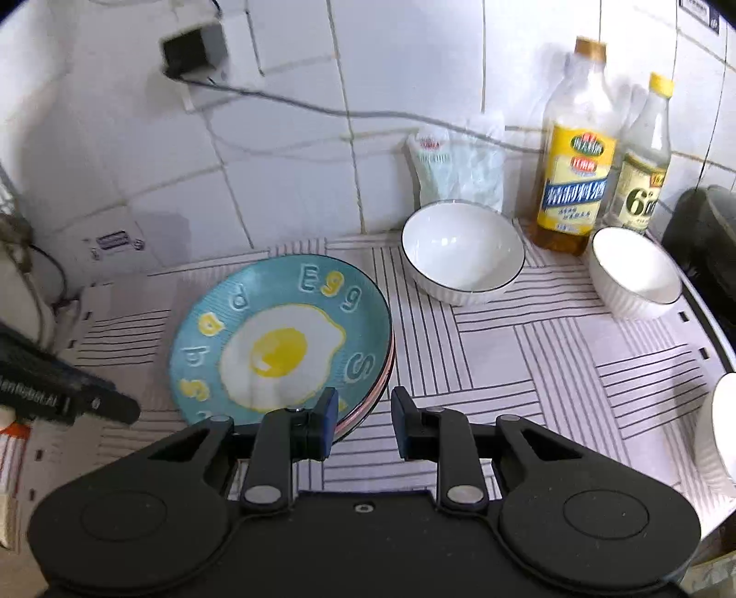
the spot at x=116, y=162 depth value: 31 cm.
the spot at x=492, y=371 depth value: 29 cm.
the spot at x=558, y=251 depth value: 38 cm.
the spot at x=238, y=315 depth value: 33 cm.
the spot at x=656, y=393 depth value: 25 cm.
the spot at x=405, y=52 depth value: 27 cm.
